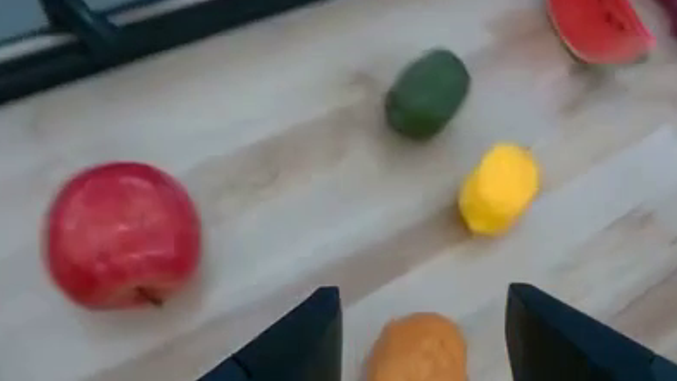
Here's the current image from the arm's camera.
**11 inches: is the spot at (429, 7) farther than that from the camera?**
yes

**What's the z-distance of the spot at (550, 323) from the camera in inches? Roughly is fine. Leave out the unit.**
3

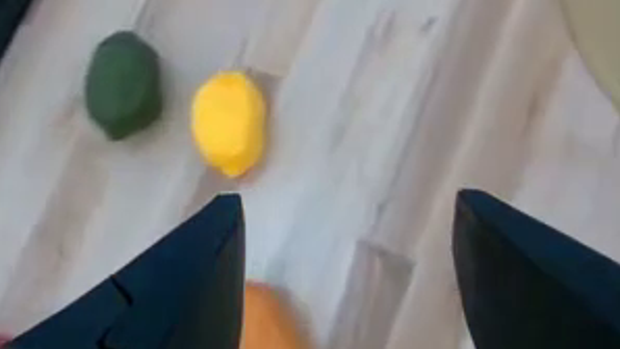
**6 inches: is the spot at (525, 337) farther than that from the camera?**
no

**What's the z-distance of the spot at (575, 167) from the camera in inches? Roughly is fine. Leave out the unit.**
17

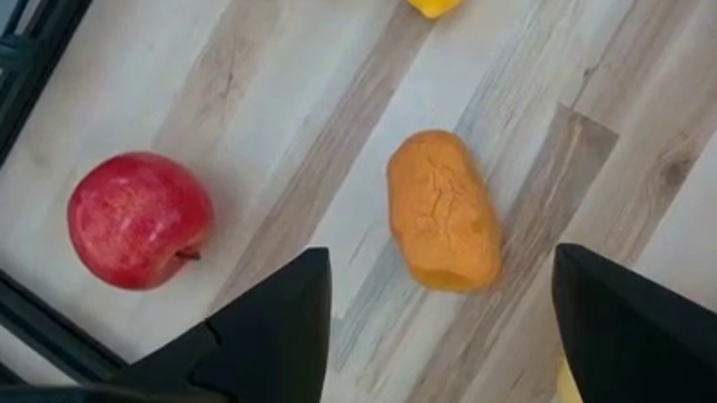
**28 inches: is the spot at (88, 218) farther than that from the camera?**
no

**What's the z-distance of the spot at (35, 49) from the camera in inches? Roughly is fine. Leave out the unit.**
16

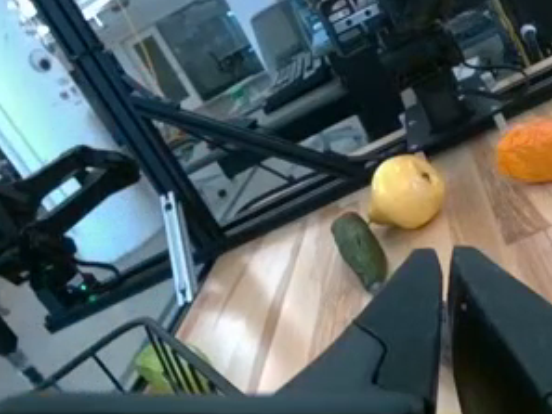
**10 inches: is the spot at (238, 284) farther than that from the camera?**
yes

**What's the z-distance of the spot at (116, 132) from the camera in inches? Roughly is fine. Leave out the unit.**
32

